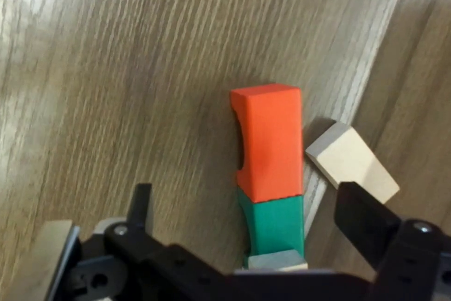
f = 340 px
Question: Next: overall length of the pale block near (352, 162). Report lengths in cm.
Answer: Around 6.4 cm

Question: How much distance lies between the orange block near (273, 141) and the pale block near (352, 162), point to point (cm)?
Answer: Around 6.4 cm

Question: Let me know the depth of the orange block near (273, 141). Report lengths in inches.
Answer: Around 7.1 in

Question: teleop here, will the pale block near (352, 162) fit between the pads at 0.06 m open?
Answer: Yes

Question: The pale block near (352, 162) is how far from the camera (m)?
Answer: Around 0.210 m

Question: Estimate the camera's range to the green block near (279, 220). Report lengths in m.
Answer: Around 0.195 m

